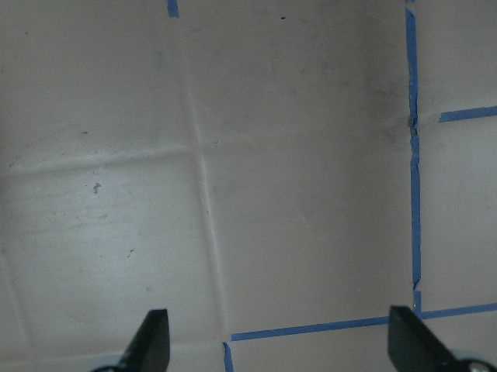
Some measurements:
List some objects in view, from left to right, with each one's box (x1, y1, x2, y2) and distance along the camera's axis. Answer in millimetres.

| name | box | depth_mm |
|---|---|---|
| blue tape strip | [405, 9, 422, 291] | 366 |
| blue tape strip | [413, 291, 422, 318] | 439 |
| blue tape strip | [421, 303, 497, 319] | 442 |
| blue tape strip | [440, 106, 497, 122] | 388 |

